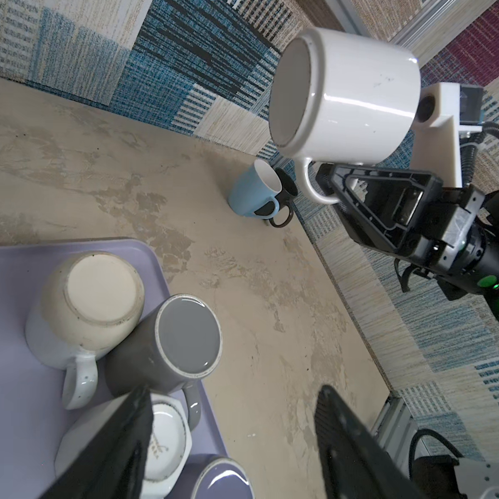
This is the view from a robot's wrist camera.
Prompt: Dragging the white mug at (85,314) to the right in the image: toward the centre or away from the centre?
Response: Toward the centre

Prompt: Would you disagree or agree that, from the camera's view, the white mug is not on the gripper's left?
Response: Disagree

